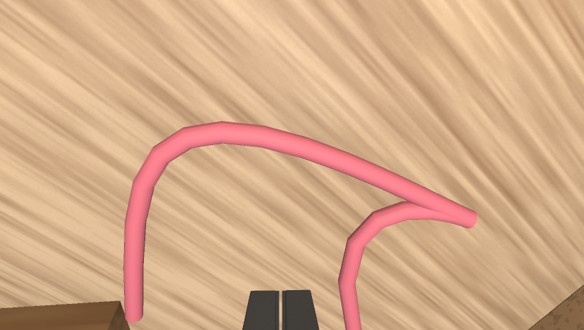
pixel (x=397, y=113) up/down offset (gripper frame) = 5 centimeters up
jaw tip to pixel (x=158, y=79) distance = 7 centimeters
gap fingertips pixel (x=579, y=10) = 12 centimeters
